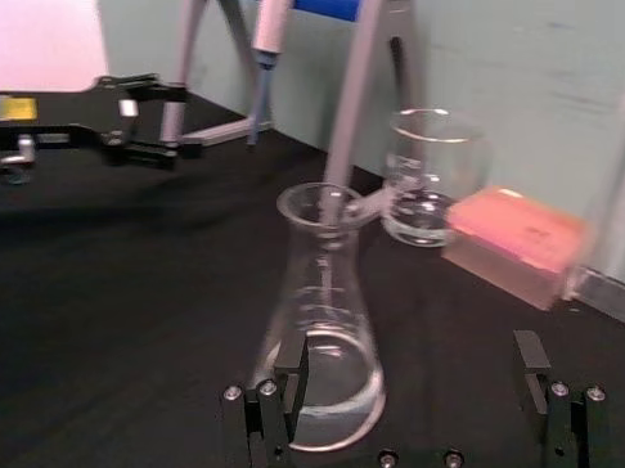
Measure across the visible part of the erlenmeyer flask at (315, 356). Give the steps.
True size: about 16.1 cm
Opposite edges: (297, 186), (326, 451)
Size in pixels = sqrt((326 - 297)^2 + (451 - 186)^2) = 267 px
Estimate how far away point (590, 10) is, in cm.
43.2
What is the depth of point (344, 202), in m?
0.288
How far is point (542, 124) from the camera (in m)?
0.491
